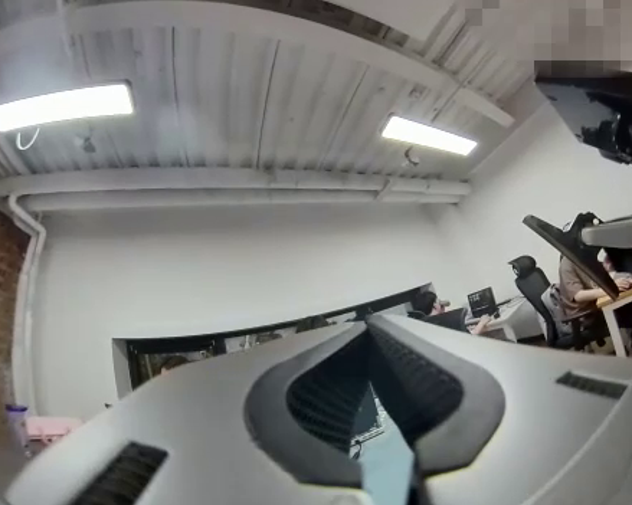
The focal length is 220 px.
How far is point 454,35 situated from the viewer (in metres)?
0.95

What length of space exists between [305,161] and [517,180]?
8.201 feet

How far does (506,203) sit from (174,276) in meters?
3.63

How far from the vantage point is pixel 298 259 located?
224.4 cm

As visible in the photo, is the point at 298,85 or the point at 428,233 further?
the point at 428,233

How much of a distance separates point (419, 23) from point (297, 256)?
2.17 m

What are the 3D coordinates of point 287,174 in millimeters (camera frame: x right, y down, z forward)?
(-249, -635, 1720)

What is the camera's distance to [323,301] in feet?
7.15

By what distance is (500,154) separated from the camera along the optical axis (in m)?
1.89

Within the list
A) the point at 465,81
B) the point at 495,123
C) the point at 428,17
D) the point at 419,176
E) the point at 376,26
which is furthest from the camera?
the point at 419,176

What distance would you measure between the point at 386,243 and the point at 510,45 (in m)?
2.55

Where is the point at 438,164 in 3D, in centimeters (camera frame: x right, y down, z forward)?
(172.5, -121.6, 258.9)

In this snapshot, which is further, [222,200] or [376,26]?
[222,200]

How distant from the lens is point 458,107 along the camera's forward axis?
162.8cm

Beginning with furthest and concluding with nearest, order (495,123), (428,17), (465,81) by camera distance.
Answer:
(495,123)
(465,81)
(428,17)

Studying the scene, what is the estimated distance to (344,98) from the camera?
1.53 m

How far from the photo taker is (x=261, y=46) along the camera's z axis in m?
1.05

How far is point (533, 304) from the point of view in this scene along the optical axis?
1.07 meters

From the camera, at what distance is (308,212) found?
8.009ft

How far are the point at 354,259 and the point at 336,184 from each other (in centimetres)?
91.2

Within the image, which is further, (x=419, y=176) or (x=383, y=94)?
(x=419, y=176)

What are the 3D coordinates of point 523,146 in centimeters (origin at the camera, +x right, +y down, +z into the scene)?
(236.1, -114.5, 160.9)

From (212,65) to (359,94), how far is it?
117.4cm
